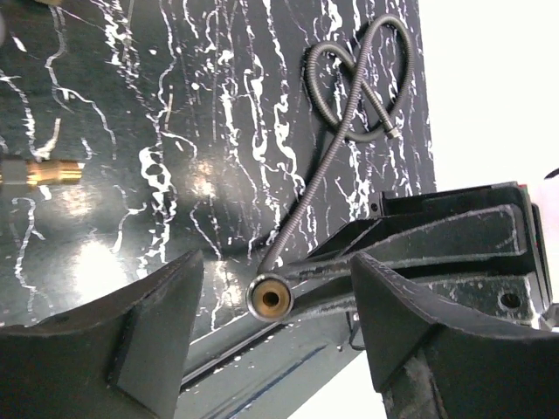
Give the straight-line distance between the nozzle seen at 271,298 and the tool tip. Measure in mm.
Roughly 27 millimeters.

